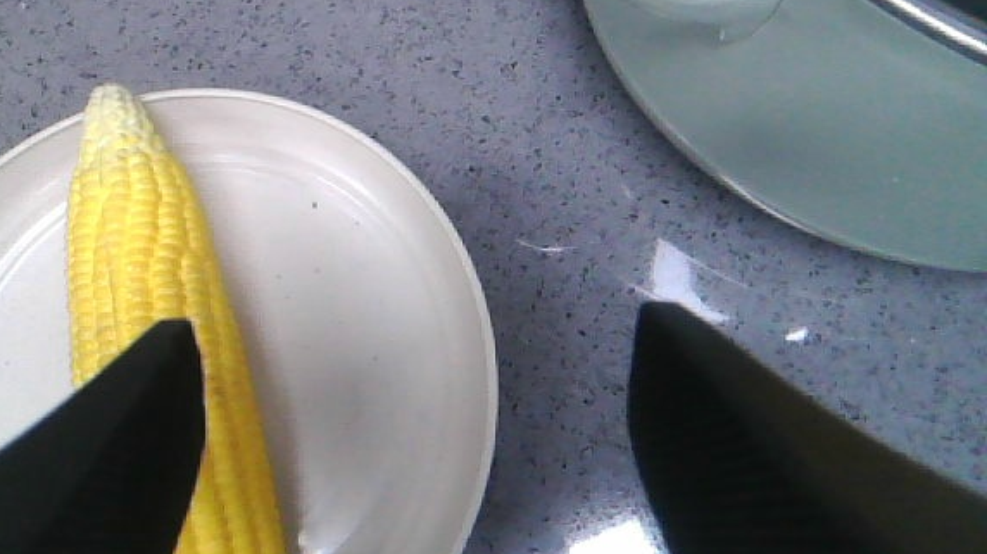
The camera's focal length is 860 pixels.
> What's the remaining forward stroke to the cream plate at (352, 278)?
15.2 cm.
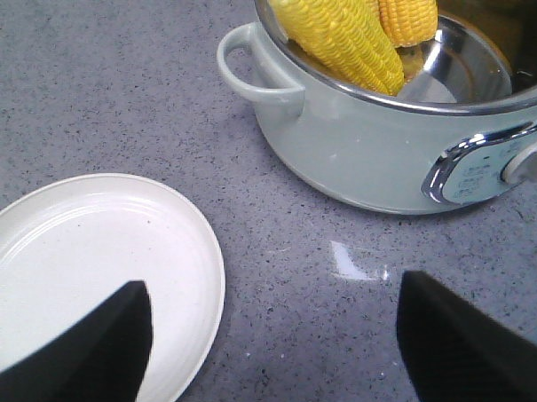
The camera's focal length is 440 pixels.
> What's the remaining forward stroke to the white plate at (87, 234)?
20.6 cm.
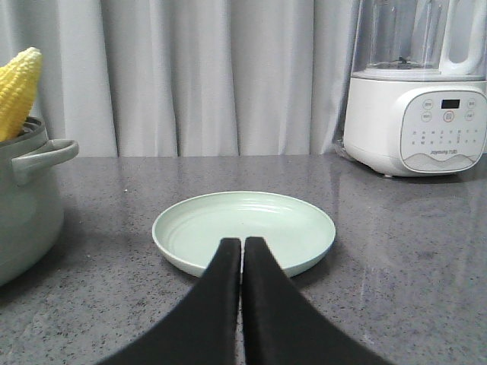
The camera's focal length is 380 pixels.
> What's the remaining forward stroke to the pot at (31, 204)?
20.4 cm.
